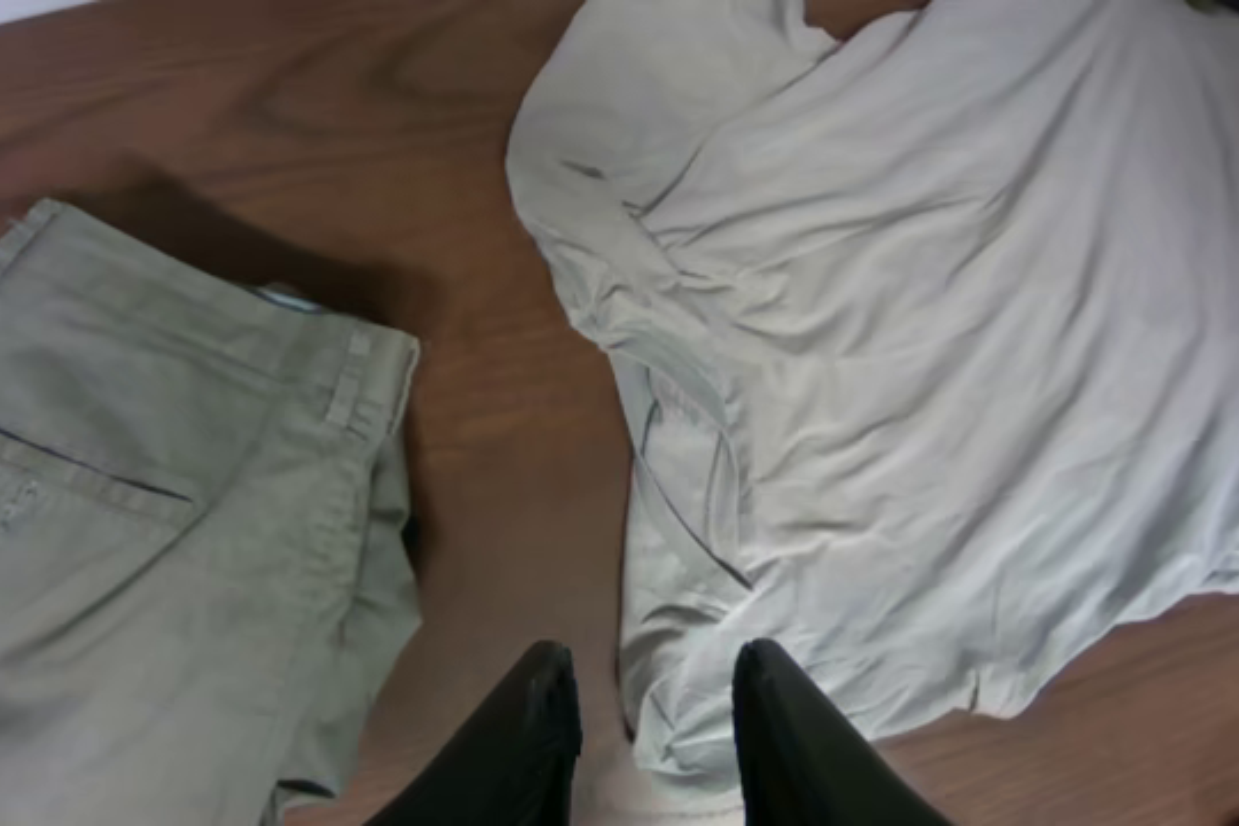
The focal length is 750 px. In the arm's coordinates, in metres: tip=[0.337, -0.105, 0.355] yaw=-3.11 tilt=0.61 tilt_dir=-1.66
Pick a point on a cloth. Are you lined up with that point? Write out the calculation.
Cloth: pixel (170, 599)
Where the gripper would land if lowered straight down: (602, 555)
Error right in the picture ≈ -0.188 m
Error up in the picture ≈ -0.014 m
Picture right, in the arm's axes = (cos(yaw), sin(yaw)) = (cos(-3.11), sin(-3.11)) = (-1.000, -0.032)
Picture up, in the arm's axes = (-sin(yaw), cos(yaw)) = (0.032, -1.000)
Move = error right × picture right + error up × picture up = -0.188 × (-1.000, -0.032) + (-0.014) × (0.032, -1.000) = (0.188, 0.020) m
Target = tip + move = (0.337, -0.105) + (0.188, 0.020) = (0.525, -0.085) m
Length of the move = √(0.188² + 0.020²) = 0.189 m
Lined up (within 0.02 m)? 0.189 ≥ 0.02, so no
